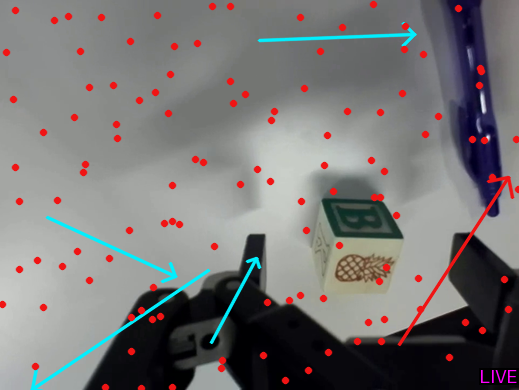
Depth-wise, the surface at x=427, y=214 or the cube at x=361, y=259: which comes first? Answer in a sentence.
The cube at x=361, y=259 is closest.
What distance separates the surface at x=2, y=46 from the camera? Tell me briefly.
Roughly 14.3 cm from the viewpoint.
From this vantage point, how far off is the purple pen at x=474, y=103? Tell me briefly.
15.2 cm from the camera.
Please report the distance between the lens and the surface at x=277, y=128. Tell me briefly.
About 16.2 cm.
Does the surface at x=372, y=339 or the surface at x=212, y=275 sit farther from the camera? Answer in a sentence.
The surface at x=212, y=275 is more distant.
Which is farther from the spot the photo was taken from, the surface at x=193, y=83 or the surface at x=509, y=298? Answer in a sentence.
The surface at x=193, y=83 is deeper.
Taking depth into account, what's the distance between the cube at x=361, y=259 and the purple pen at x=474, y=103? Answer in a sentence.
I'd say 7.7 cm.
